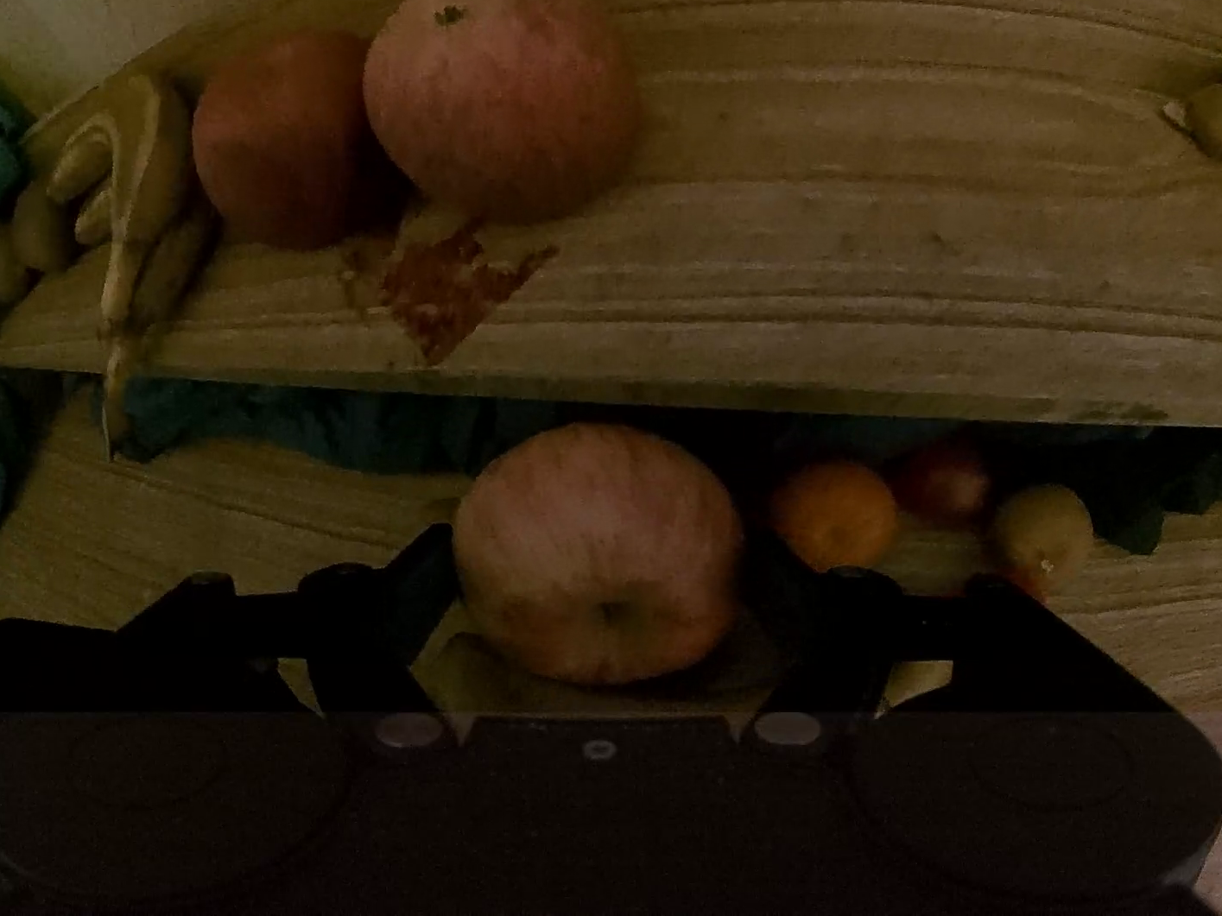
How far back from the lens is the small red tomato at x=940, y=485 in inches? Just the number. 5.9
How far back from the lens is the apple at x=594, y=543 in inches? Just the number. 4.3
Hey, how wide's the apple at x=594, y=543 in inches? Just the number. 2.1
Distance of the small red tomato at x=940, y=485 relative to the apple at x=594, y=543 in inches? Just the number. 3.9
